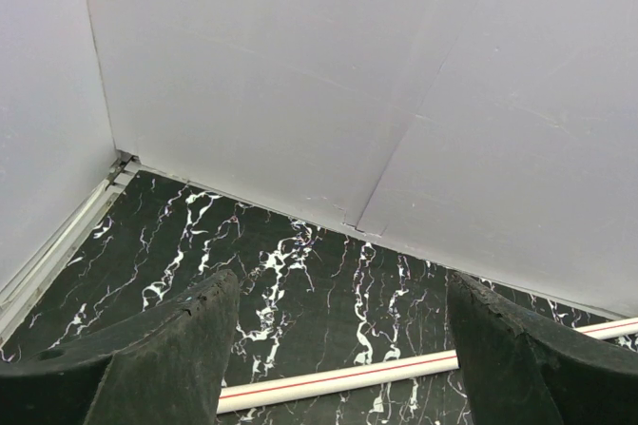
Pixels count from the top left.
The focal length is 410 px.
Prompt: How far forward is the pipe near x=273, y=392, measured from the fingertips along where the gripper points, in cm? Use a full sentence.
Response: Moving straight along its axis, the tool tip reaches the level of the pipe near x=273, y=392 after 7.3 cm.

Prompt: Whether the pipe near x=273, y=392 is to the gripper's right. (Y/N)
Response: N

